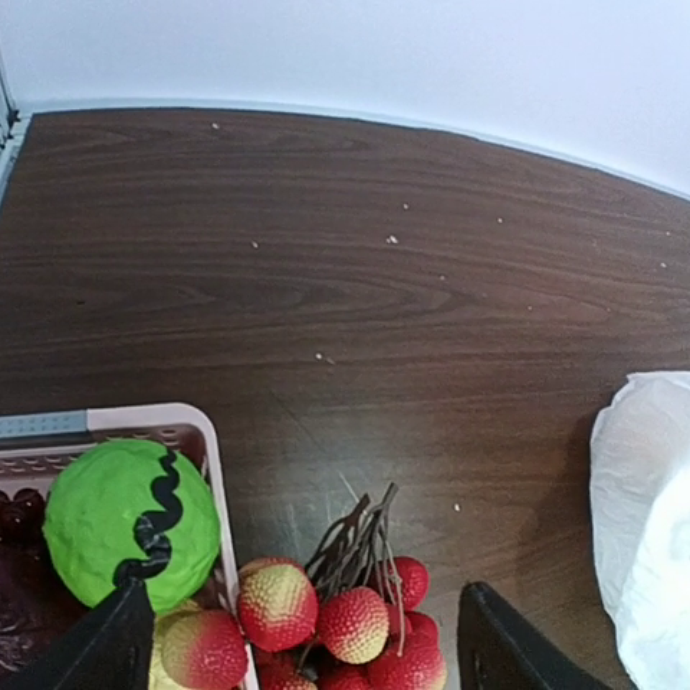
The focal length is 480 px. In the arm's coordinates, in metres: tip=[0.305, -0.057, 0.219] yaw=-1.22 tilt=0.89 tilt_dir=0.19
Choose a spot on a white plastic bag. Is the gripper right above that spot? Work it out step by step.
White plastic bag: pixel (669, 442)
Spot straight below the gripper: (254, 592)
Error right in the picture ~ 0.297 m
Error up in the picture ~ 0.076 m
Picture right, in the arm's axes = (cos(yaw), sin(yaw)) = (cos(-1.22), sin(-1.22)) = (0.344, -0.939)
Picture up, in the arm's axes = (-sin(yaw), cos(yaw)) = (0.939, 0.344)
Move = error right * picture right + error up * picture up = 0.297 * (0.344, -0.939) + 0.076 * (0.939, 0.344) = (0.174, -0.253) m
Goal = tip + move = (0.305, -0.057) + (0.174, -0.253) = (0.479, -0.310) m
Distance to move = sqrt(0.174**2 + (-0.253)**2) = 0.307 m
Lined up (within 0.02 m)? 0.307 >= 0.02, so no
